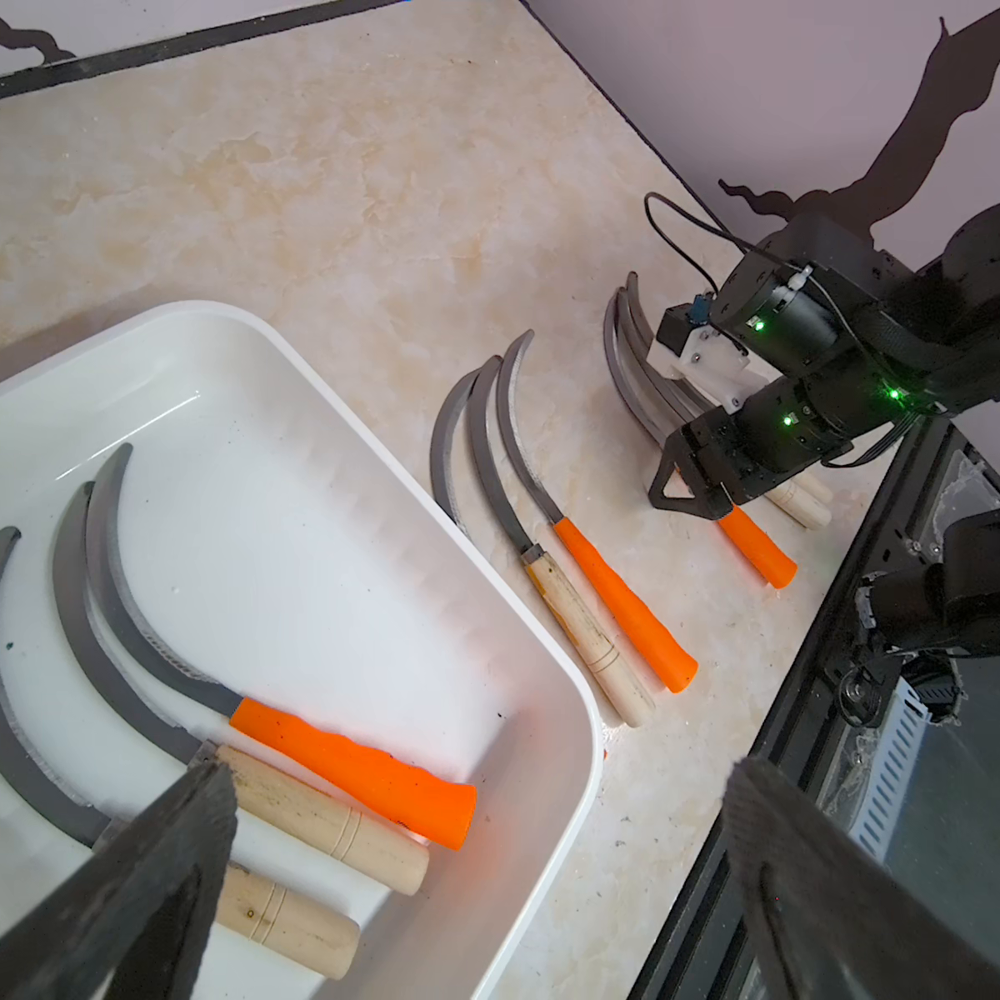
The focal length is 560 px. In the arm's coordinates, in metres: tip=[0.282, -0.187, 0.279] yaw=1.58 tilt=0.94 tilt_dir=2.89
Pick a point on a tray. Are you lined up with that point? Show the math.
Tray: pixel (327, 553)
Spot straight below the gripper: (327, 763)
Offset right in the picture ≈ -0.011 m
Offset up in the picture ≈ 0.115 m
Picture right, in the arm's axes = (cos(yaw), sin(yaw)) = (cos(1.58), sin(1.58)) = (-0.009, 1.000)
Picture up, in the arm's axes = (-sin(yaw), cos(yaw)) = (-1.000, -0.009)
Move = offset right · picture right + offset up · picture up = -0.011 · (-0.009, 1.000) + 0.115 · (-1.000, -0.009) = (-0.115, -0.012) m
New position = tip + move = (0.282, -0.187) + (-0.115, -0.012) = (0.167, -0.199) m
Distance to move = √((-0.115)² + (-0.012)²) = 0.116 m
Lined up (within 0.02 m)? 0.116 ≥ 0.02, so no
